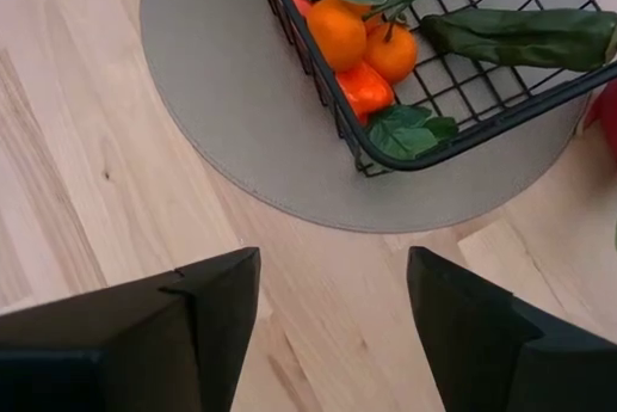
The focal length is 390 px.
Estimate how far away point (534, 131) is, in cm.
30.7
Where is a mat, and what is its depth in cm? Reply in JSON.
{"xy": [228, 114], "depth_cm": 29.5}
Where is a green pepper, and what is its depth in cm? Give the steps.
Pixel: (514, 32)
Edges: (532, 66), (535, 11)
Size in the image = sqrt((535 - 532)^2 + (66 - 11)^2) = 55 px
Physical size ≈ 3.6 cm
Distance = focal length * physical size / size in the image = 390 * 3.6 / 55 = 25.5 cm
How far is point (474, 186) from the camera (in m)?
0.295
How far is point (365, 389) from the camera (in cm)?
26.4
